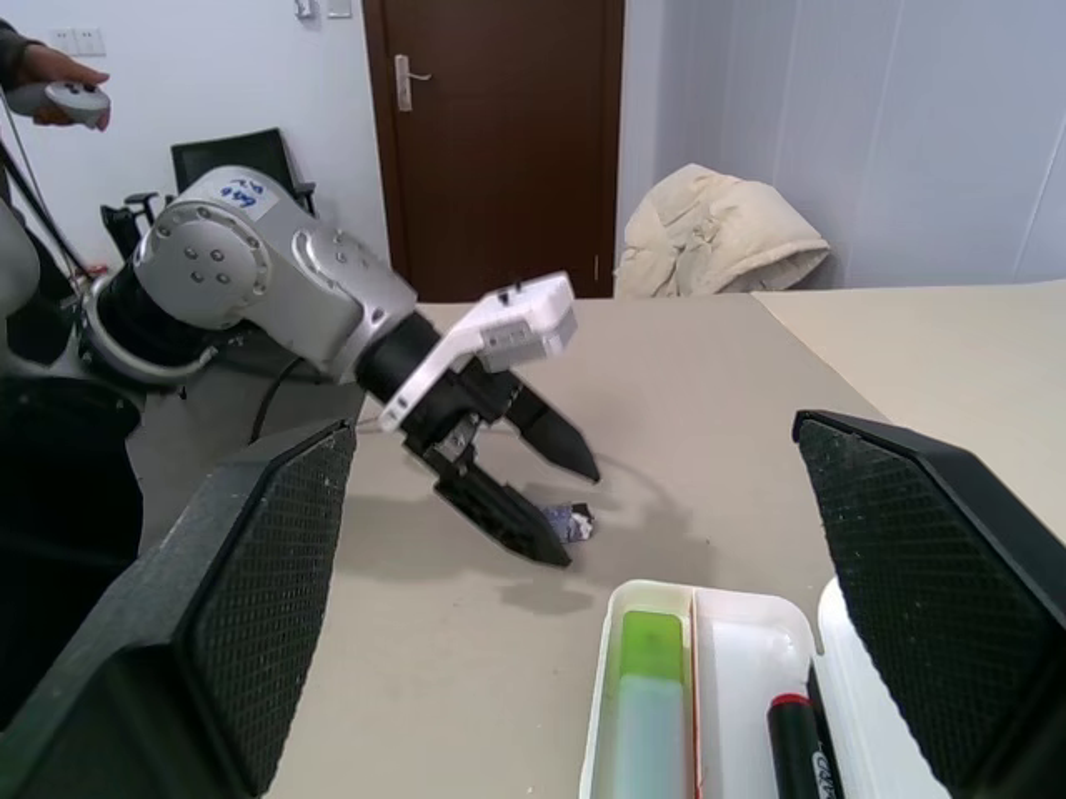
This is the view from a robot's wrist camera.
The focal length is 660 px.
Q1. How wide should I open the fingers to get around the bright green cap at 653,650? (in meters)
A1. The true width of the bright green cap at 653,650 is 0.025 m.

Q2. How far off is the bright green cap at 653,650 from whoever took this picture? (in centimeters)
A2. Relative to the camera, the bright green cap at 653,650 sits at a depth of 27.0 cm.

